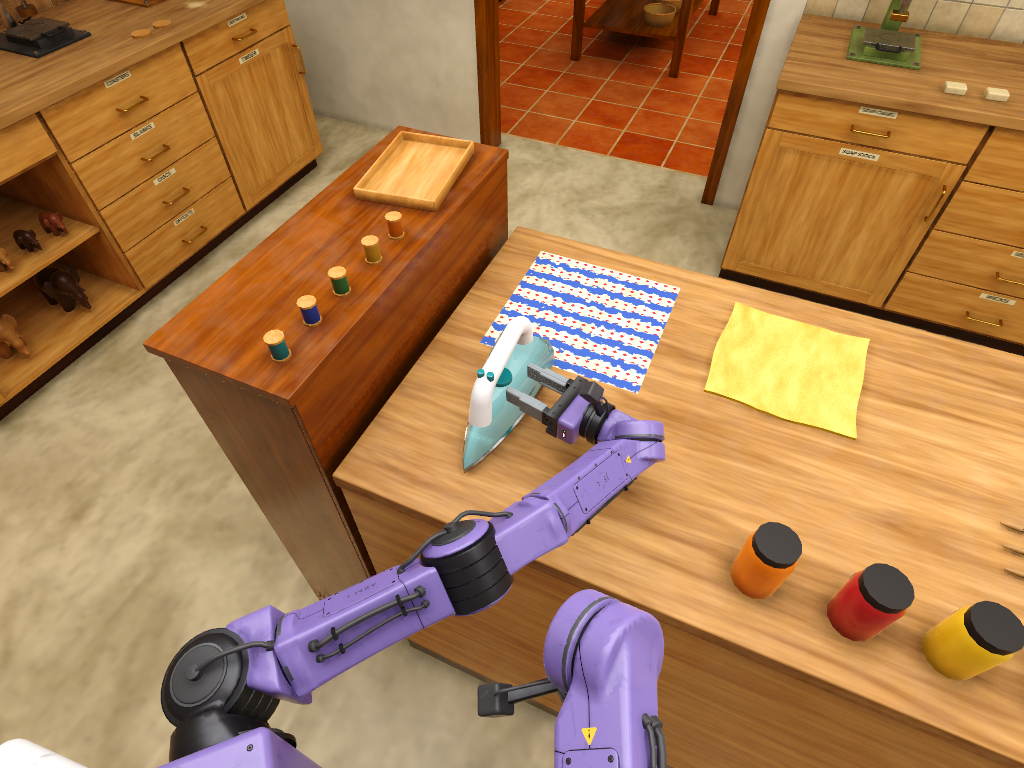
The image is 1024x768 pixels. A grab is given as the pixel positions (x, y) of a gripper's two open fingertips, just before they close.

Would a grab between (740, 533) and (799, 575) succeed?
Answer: Yes

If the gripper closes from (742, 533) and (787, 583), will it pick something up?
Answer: Yes

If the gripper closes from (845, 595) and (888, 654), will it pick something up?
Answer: No

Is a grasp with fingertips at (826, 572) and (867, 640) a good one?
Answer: No

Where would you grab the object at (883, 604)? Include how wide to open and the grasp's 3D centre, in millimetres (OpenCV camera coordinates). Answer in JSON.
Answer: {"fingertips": [[846, 568], [906, 625]], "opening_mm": 88, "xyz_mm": [466, 272, 777]}

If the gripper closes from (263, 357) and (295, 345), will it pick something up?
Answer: Yes

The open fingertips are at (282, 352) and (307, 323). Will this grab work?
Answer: No

